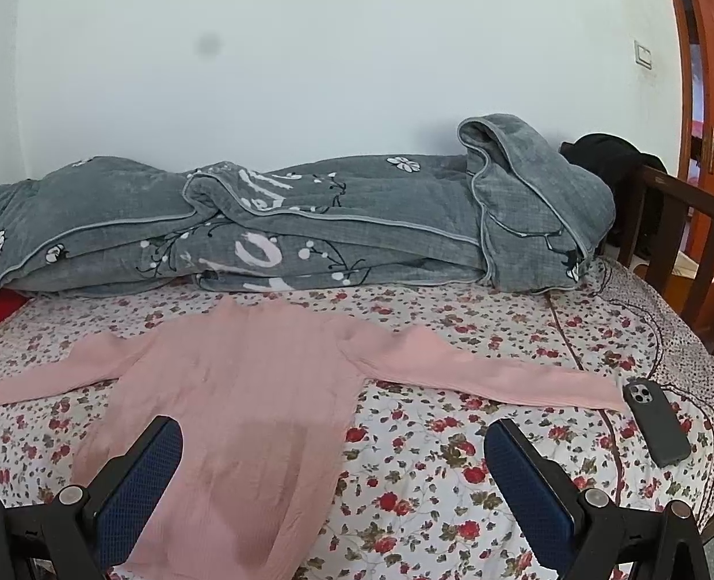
With point (599, 312) as zero, what's the depth of point (371, 105)? Tell me briefly. Compared with point (599, 312), point (371, 105) is farther from the lens by 28.3 cm.
Next: point (408, 240) or point (525, 488), which is closer to the camera? Tell me briefly. Depth-wise, of point (408, 240) and point (525, 488), the nearer is point (525, 488).
Between point (153, 268) and point (306, 493), what's closest to the camera? Tell me briefly. The nearer to the camera, of point (153, 268) and point (306, 493), is point (306, 493).
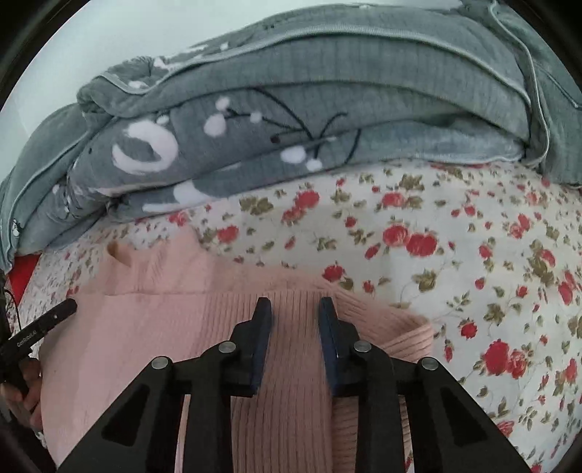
Next: point (123, 247) or point (408, 86), which is closer to the camera? Tell me briefly. Depth-wise, of point (123, 247) and point (408, 86), the nearer is point (408, 86).
Between point (153, 348) and point (263, 141), what's closest to the camera? Tell me briefly. The nearer to the camera, of point (153, 348) and point (263, 141), is point (153, 348).
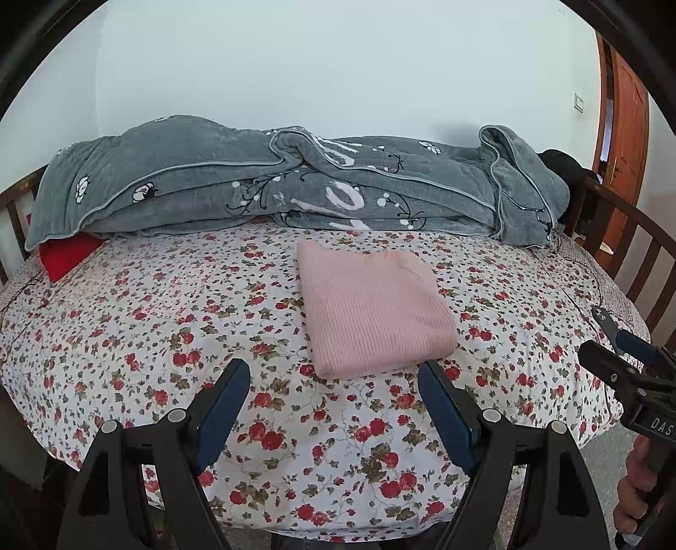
Next: point (303, 254) or point (399, 489), which is closer to the camera? Tell me briefly. Depth-wise, of point (303, 254) and point (399, 489), the nearer is point (399, 489).
Between point (366, 325) and point (175, 151), what's closest to the camera? Tell me briefly. The nearer to the camera, of point (366, 325) and point (175, 151), is point (366, 325).
